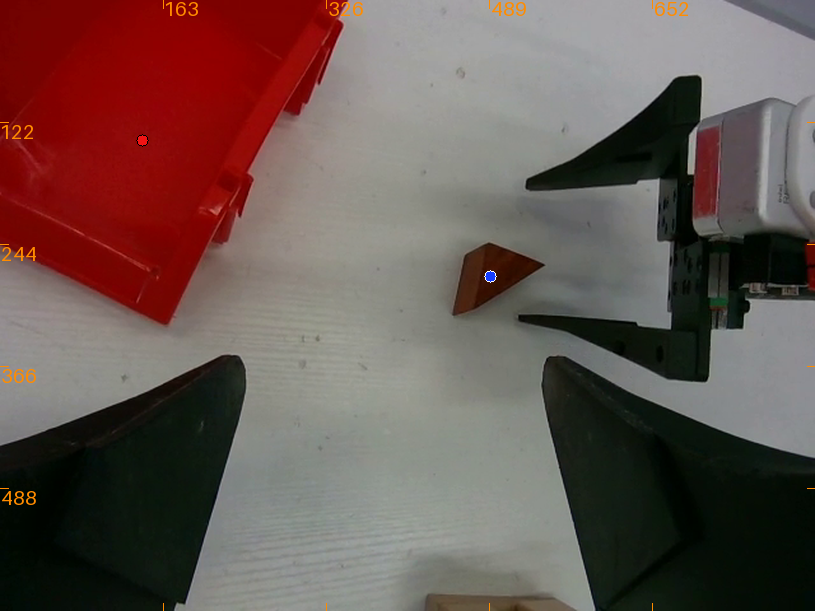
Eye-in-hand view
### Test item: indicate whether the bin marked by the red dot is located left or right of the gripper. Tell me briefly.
From what I can see, left.

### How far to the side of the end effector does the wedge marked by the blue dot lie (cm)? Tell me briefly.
It comes to 5.3 cm right.

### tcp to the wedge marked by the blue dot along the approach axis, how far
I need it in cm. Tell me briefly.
Estimated 12.7 cm.

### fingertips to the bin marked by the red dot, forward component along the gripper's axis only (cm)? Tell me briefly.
About 15.2 cm along the axis.

